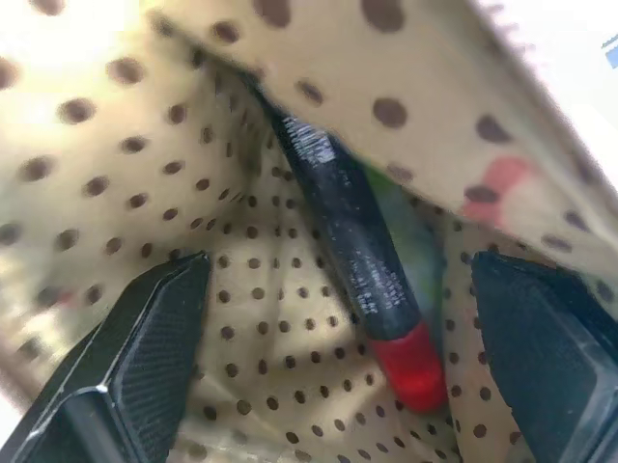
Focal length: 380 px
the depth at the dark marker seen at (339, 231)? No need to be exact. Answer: around 11 cm
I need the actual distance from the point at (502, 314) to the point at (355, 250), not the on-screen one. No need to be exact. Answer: around 4 cm
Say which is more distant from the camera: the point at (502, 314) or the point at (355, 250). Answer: the point at (355, 250)
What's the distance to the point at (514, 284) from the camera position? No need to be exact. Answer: around 8 cm
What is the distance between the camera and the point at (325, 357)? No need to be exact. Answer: around 12 cm
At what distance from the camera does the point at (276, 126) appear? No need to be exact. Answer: around 10 cm
